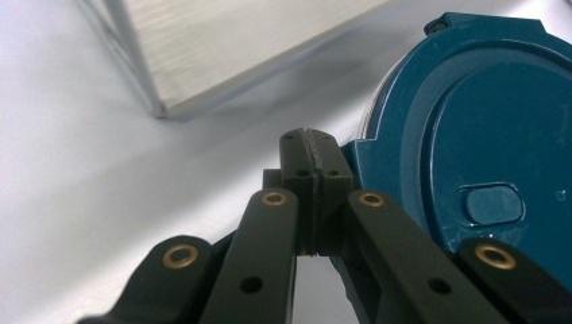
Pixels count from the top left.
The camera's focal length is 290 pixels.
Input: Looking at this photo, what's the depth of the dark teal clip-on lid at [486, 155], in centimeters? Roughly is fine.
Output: around 10 centimetres
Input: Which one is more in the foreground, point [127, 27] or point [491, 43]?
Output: point [127, 27]
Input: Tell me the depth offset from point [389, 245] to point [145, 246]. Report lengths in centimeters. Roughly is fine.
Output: around 7 centimetres
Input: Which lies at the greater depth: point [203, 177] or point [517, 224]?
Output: point [203, 177]
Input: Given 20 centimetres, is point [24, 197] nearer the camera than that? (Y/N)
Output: Y
